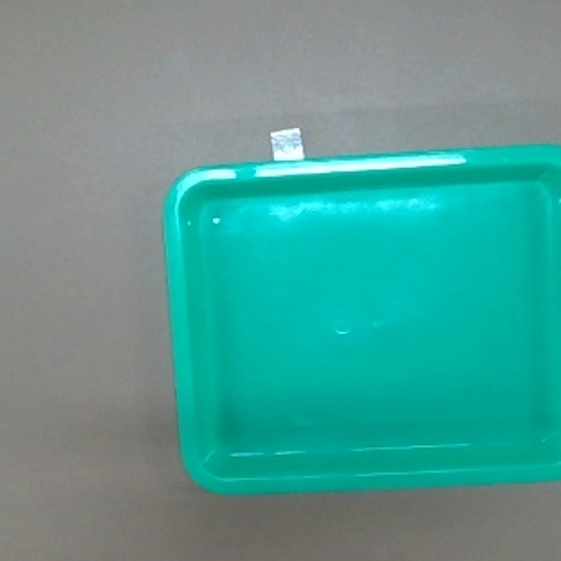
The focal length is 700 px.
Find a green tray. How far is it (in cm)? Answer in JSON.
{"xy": [385, 312], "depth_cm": 57.6}
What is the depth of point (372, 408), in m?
0.59
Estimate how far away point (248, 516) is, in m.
0.61
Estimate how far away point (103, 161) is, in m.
0.57
